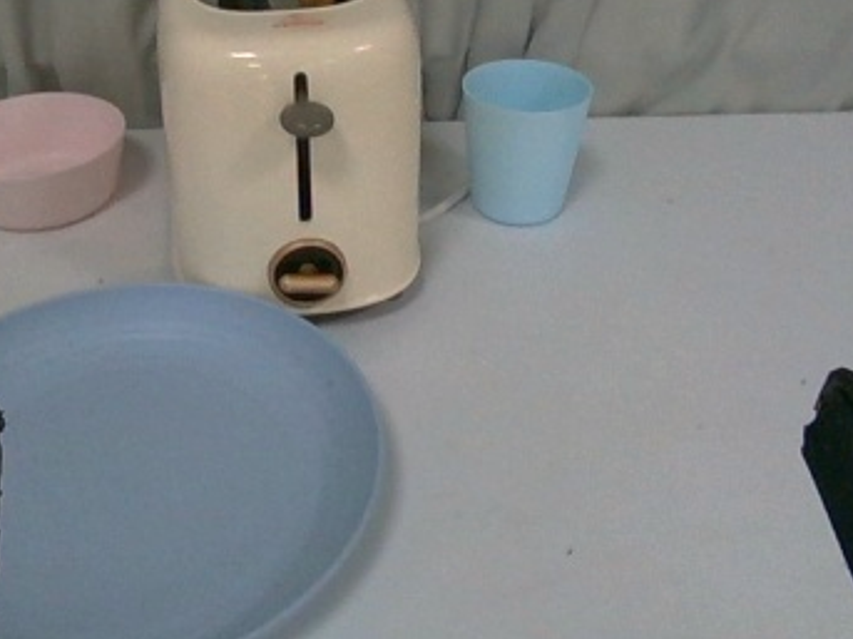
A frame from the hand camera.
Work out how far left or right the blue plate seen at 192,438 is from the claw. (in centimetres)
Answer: That's 5.1cm left.
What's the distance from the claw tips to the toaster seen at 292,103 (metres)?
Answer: Close to 0.362m.
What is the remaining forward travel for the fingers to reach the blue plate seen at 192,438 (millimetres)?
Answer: Still 257mm.
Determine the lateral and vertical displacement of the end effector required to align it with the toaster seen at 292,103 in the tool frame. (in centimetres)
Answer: Move the gripper 0.6cm left and 12.7cm down.
